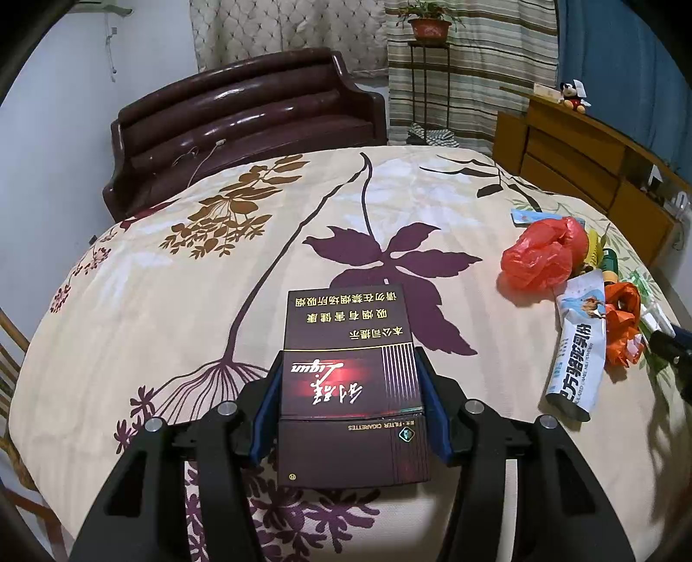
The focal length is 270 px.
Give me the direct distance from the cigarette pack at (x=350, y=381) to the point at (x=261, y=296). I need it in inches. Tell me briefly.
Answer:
Roughly 4.1 in.
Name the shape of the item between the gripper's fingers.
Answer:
It is a rectangular box.
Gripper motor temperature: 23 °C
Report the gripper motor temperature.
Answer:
The gripper motor temperature is 23 °C.
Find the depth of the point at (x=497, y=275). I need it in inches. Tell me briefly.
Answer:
Looks like 6.7 in.
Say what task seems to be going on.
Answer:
The gripper seems to be picking up or putting down a cigarette pack on the table.
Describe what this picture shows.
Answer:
A black two-fingered gripper holds a dark cigarette pack over a table with a floral tablecloth, with plastic bags and a white packet on the right and a dark red sofa and wooden furniture in the background.
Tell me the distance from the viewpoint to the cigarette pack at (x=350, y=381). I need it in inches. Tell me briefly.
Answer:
Approximately 3.8 in.
